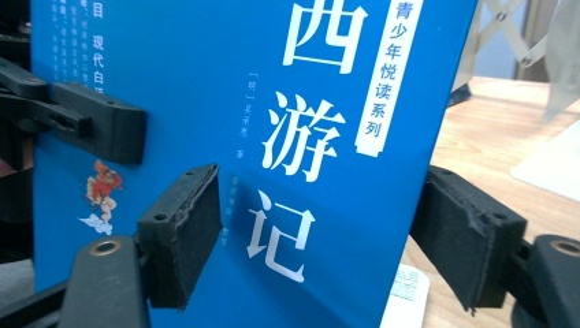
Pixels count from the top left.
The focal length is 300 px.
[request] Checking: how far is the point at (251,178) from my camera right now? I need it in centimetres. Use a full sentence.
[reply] The z-distance from the camera to the point at (251,178) is 10.5 centimetres.
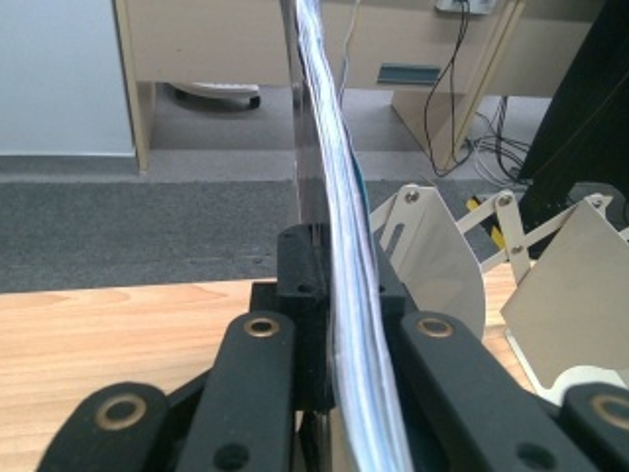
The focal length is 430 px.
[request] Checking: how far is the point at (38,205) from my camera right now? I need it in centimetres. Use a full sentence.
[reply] The z-distance from the camera to the point at (38,205) is 129.5 centimetres.
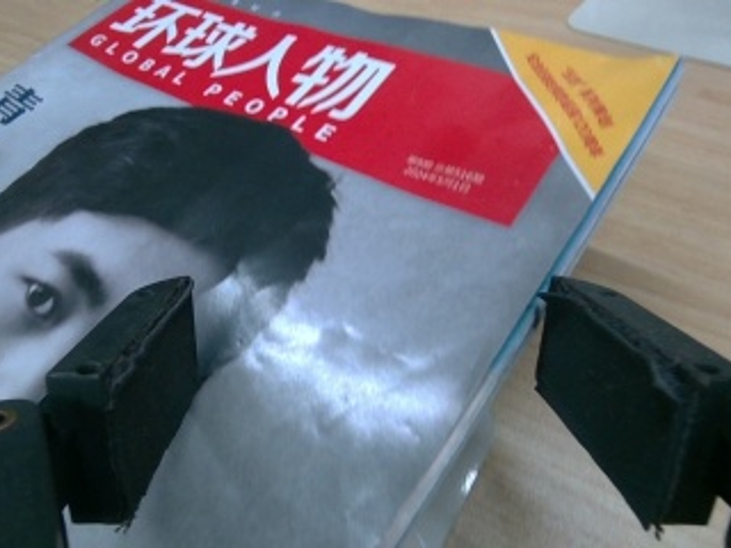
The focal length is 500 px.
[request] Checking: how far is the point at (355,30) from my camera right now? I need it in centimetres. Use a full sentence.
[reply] The z-distance from the camera to the point at (355,30) is 16.8 centimetres.
